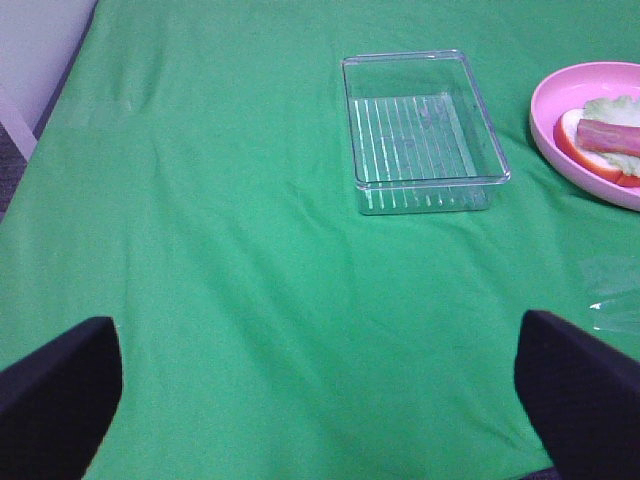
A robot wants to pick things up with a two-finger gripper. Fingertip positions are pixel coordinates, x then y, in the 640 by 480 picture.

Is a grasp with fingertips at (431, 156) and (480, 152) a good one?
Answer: No

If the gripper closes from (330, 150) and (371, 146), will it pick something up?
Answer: Yes

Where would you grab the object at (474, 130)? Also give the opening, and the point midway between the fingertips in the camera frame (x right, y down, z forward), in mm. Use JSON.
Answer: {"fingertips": [[448, 121], [496, 119]], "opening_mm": 48, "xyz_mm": [158, -100, 507]}

